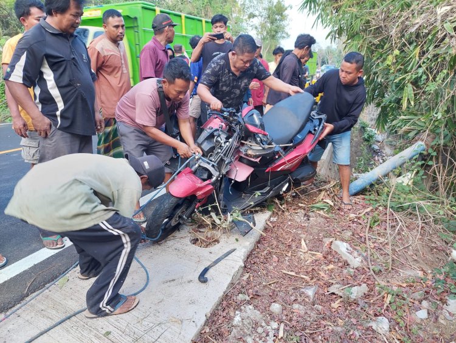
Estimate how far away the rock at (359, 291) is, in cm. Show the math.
Edge pixels: (348, 295), (368, 289)
Actual size ≈ 15.9 cm
Size in pixels = √((368 − 348)² + (295 − 289)²) = 21 px
Focal length ≈ 320 px
Depth = focal length × actual size / size in pixels = 320 × 15.9 / 21 = 242.3 cm
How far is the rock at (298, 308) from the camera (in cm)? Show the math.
Edge pixels: (291, 306), (306, 311)
Actual size ≈ 10.9 cm
Size in pixels = √((306 − 291)² + (311 − 306)²) = 16 px
Depth = focal length × actual size / size in pixels = 320 × 10.9 / 16 = 218.0 cm
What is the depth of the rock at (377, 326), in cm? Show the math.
Edge pixels: (368, 325), (389, 325)
Actual size ≈ 14.5 cm
Size in pixels = 389 − 368 = 21 px
Depth = focal length × actual size / size in pixels = 320 × 14.5 / 21 = 221.0 cm
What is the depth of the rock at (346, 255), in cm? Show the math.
Edge pixels: (333, 240), (361, 266)
Actual size ≈ 33.7 cm
Size in pixels = √((361 − 333)² + (266 − 240)²) = 38 px
Depth = focal length × actual size / size in pixels = 320 × 33.7 / 38 = 283.8 cm
